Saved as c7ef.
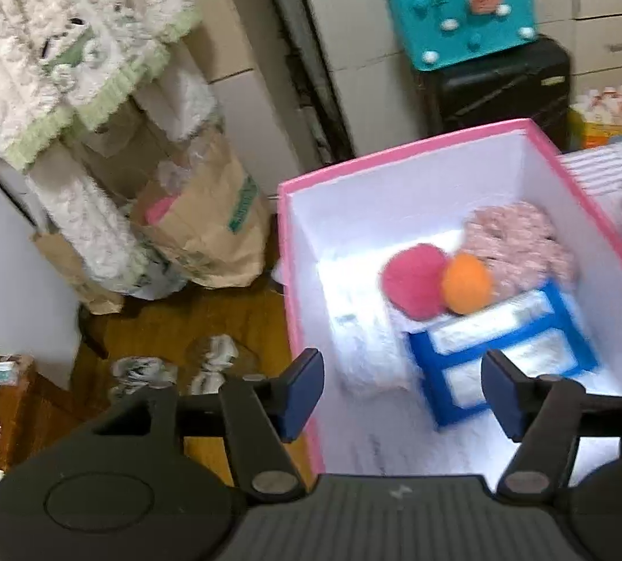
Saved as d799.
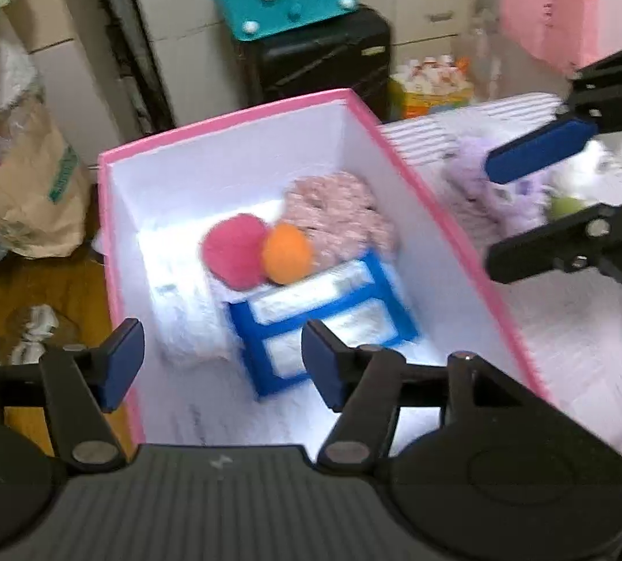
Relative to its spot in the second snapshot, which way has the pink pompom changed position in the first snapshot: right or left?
right
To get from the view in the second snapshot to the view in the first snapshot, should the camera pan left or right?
left
